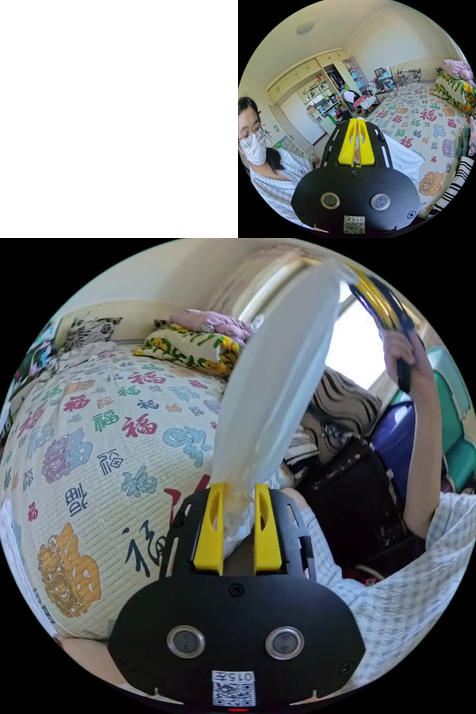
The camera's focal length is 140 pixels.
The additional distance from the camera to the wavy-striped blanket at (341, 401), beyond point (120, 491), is 43.7 cm.
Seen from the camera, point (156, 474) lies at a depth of 33.0 cm.
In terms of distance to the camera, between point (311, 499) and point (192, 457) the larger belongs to point (311, 499).
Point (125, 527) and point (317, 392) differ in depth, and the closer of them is point (125, 527).
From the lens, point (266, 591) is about 4.5 cm away.
